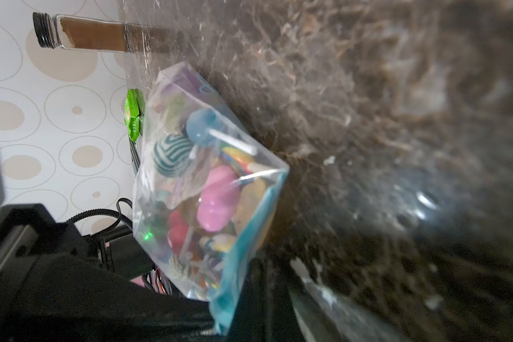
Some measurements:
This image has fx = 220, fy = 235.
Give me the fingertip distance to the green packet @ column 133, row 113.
0.354 meters.
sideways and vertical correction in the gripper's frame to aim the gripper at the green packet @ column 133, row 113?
Left by 0.215 meters, then down by 0.038 meters.
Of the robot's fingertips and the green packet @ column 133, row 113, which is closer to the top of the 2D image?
The green packet @ column 133, row 113.
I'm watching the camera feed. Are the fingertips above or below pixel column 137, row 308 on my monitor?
Above.
